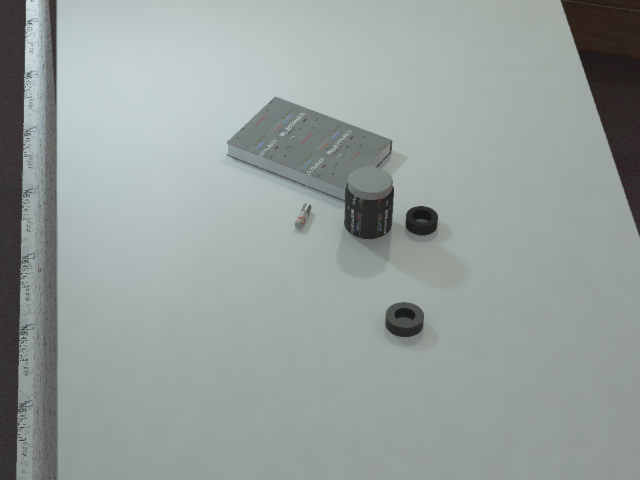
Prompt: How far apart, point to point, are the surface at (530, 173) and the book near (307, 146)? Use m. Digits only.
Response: 0.37

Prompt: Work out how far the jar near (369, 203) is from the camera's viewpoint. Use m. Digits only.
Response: 3.26

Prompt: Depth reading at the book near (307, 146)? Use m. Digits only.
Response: 3.46

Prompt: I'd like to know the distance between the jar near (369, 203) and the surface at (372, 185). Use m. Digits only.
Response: 0.03

